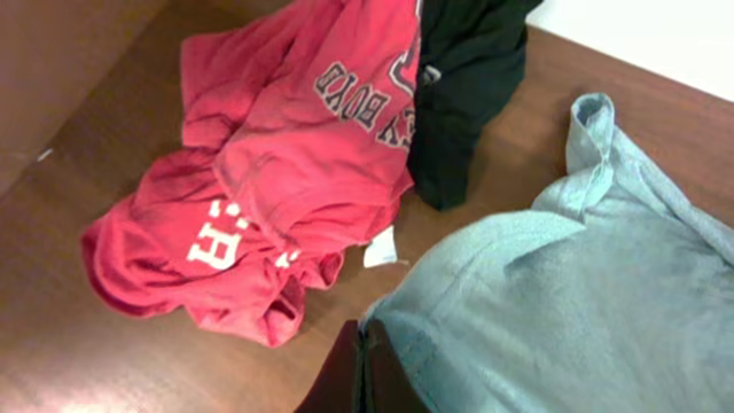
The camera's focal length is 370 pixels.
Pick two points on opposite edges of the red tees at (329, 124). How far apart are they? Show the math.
Real size ~ 23.4 cm
Opposite edges: (184, 124), (413, 124)
Size in pixels = 413 - 184 = 229 px
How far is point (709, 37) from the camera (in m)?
0.345
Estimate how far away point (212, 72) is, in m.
0.411
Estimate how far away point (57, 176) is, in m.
0.432
